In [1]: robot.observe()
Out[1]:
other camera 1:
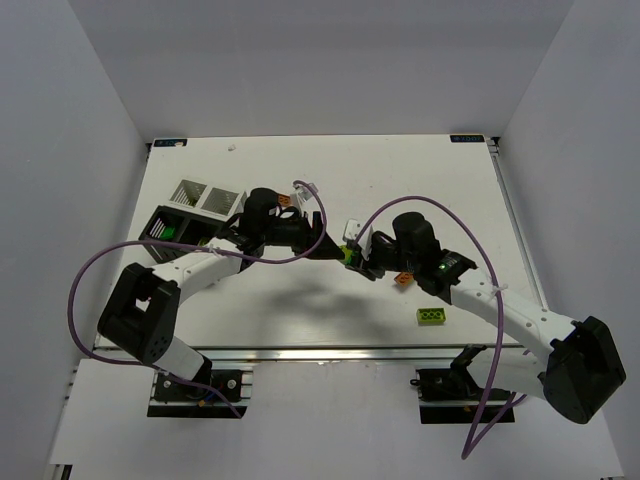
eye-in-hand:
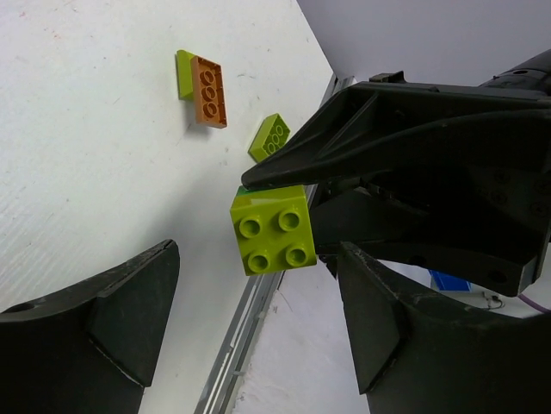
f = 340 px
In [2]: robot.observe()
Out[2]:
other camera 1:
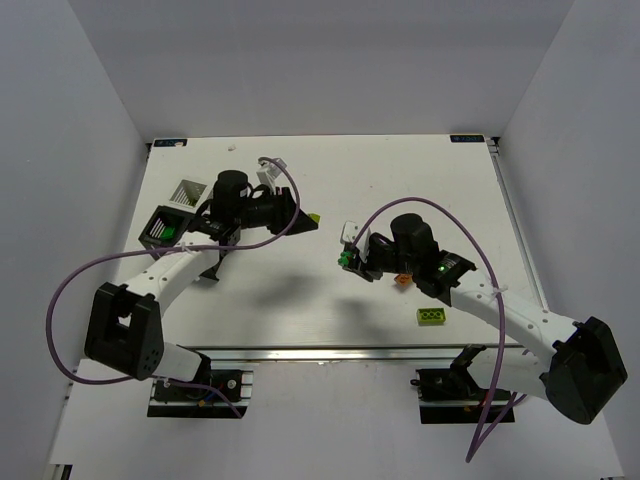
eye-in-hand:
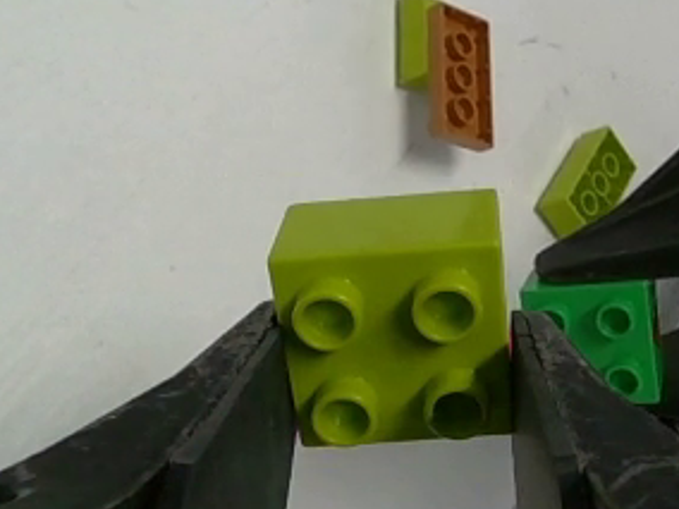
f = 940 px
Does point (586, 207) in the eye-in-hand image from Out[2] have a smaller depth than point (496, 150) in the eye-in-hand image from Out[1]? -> No.
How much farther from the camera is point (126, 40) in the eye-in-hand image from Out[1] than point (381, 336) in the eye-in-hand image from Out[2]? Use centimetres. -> 16.6 centimetres.
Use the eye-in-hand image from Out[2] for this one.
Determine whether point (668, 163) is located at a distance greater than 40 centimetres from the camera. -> No.
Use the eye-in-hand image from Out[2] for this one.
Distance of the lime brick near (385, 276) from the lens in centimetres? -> Approx. 12.6 centimetres.
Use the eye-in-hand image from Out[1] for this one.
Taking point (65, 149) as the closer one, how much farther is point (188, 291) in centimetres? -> Approx. 7.1 centimetres.
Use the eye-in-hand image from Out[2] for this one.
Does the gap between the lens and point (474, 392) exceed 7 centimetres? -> Yes.
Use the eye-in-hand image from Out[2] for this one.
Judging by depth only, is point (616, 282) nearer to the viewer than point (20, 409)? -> Yes.
